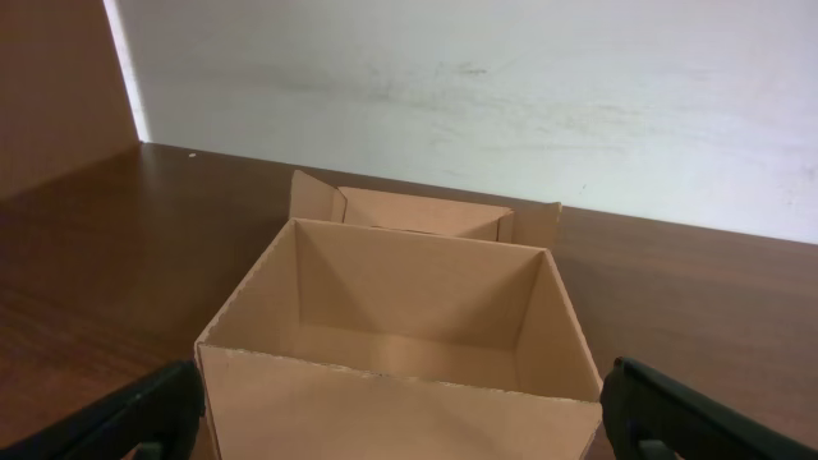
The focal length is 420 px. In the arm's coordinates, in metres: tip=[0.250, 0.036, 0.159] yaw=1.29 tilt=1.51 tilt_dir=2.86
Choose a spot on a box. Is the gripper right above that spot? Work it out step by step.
Box: at (390, 344)
Spot straight below the gripper: below the image
Offset right in the image ≈ 0.000 m
Offset up in the image ≈ 0.185 m
Image right, in the arm's axes = (cos(yaw), sin(yaw)) = (cos(1.29), sin(1.29)) = (0.277, 0.961)
Image up, in the arm's axes = (-sin(yaw), cos(yaw)) = (-0.961, 0.277)
Move = offset right × image right + offset up × image up = 0.000 × (0.277, 0.961) + 0.185 × (-0.961, 0.277) = (-0.178, 0.051) m
Goal = tip + move = (0.250, 0.036) + (-0.178, 0.051) = (0.072, 0.087) m
Length of the move = √((-0.178)² + 0.051²) = 0.185 m
Lined up (within 0.02 m)? 0.185 ≥ 0.02, so no
